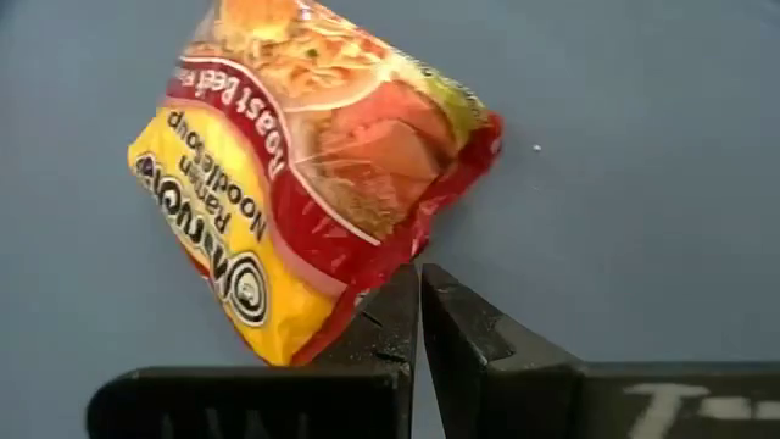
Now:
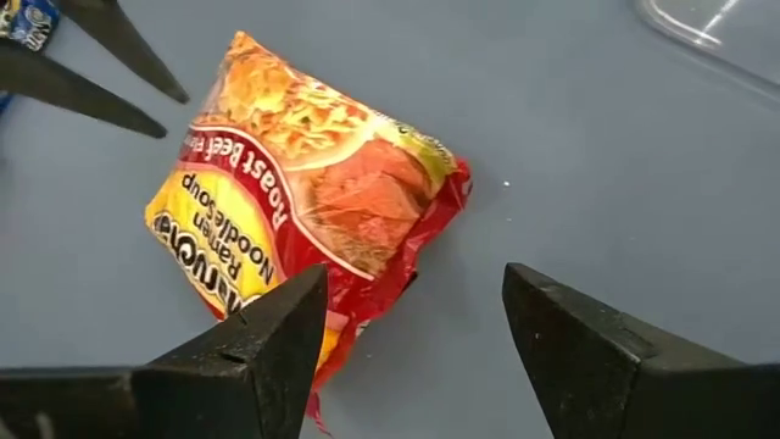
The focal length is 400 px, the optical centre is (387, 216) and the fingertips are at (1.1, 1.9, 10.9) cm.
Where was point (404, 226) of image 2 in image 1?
[418, 186]
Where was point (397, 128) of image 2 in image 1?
[421, 70]
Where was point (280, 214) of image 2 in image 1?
[277, 162]
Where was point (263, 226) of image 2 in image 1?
[258, 175]
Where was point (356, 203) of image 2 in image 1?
[365, 154]
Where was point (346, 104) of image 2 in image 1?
[361, 37]
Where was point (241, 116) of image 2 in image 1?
[238, 45]
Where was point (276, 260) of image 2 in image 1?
[269, 214]
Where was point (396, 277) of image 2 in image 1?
[405, 244]
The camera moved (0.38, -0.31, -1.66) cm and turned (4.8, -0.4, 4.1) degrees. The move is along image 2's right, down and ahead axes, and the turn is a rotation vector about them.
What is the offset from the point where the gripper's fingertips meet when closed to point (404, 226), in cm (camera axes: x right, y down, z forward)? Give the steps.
In image 1: (418, 186)
Lens distortion: small
With the camera's turn undone = (418, 186) rotated by (-4.8, 0.4, -4.1) degrees = (420, 217)
Disparity in x = 420 - 404 = 16 px
Pixels from centre = 420 - 387 = 33 px
Depth = (focal length × move right - pixels from centre × move ahead) / disparity = (400 × 0.38 - 33 × (-1.66)) / 16 = (152 - (-54.78)) / 16 = 206.78 / 16 = 12.9 cm
Right of the camera = (x - centre x) × depth / focal length = (404 - 387) × 12.9 / 400 = 0.5 cm
Down from the camera = (y - centre y) × depth / focal length = (226 - 216) × 12.9 / 400 = 0.3 cm
From the fingertips = (right, down, depth) - fingertips = (0.5, 0.3, 12.9) - (1.1, 1.9, 10.9) = (-0.6, -1.6, 2.0) cm
Is that point where the fingertips would close? no
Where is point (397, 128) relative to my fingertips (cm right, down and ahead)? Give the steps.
In image 1: (421, 70)
Lens distortion: small
With the camera's turn undone = (421, 70) rotated by (-4.8, 0.4, -4.1) degrees = (414, 105)
Disparity in y = 105 - 128 = -23 px
Pixels from centre = 105 - 216 = -111 px
Depth = (focal length × move down - pixels from centre × move ahead) / disparity = (400 × (-0.31) - (-111) × (-1.66)) / (-23) = (-124 - 184.26) / (-23) = -308.26 / (-23) = 13.4 cm
Right of the camera = (x - centre x) × depth / focal length = (397 - 387) × 13.4 / 400 = 0.3 cm
Down from the camera = (y - centre y) × depth / focal length = (128 - 216) × 13.4 / 400 = -2.9 cm
From the fingertips = (right, down, depth) - fingertips = (0.3, -2.9, 13.4) - (1.1, 1.9, 10.9) = (-0.8, -4.8, 2.5) cm
Is that point where the fingertips would close? no
